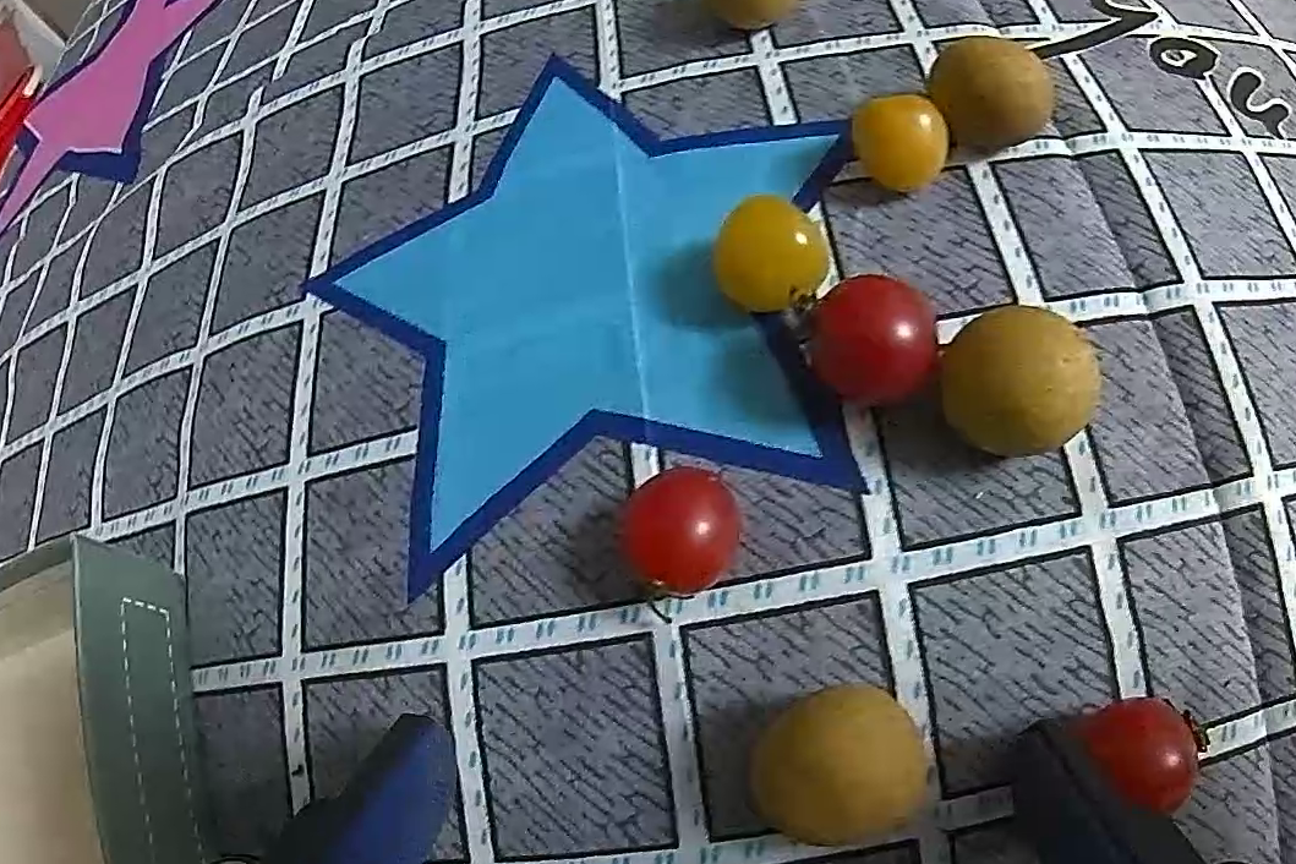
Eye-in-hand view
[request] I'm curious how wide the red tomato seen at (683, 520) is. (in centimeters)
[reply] 1.9 centimeters
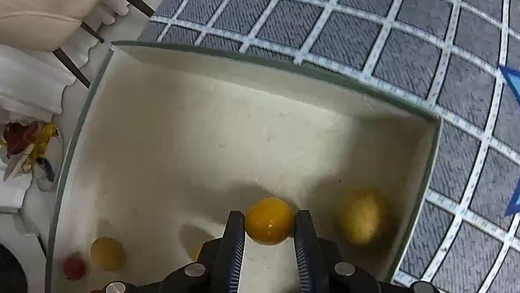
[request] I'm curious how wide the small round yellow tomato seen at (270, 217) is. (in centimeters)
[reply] 2.2 centimeters
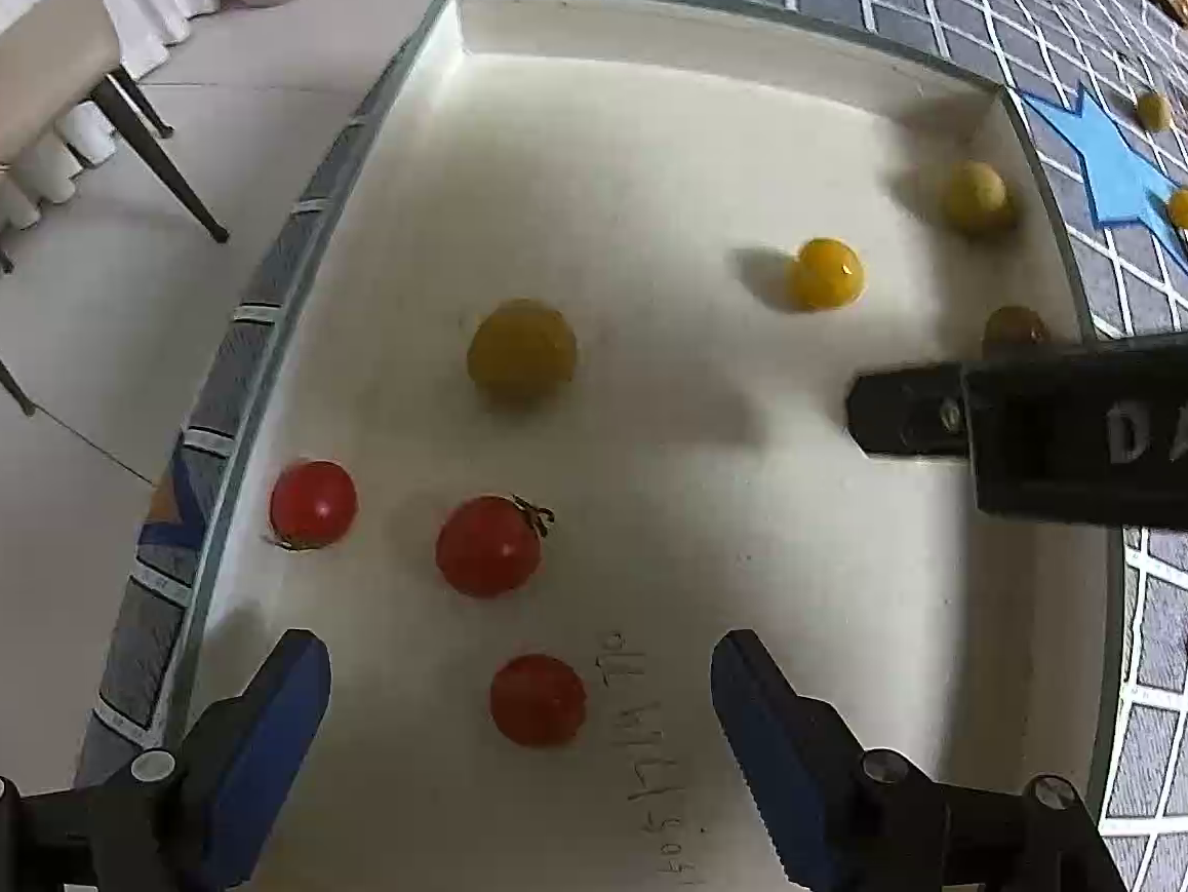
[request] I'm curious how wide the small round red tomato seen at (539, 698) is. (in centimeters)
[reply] 1.9 centimeters
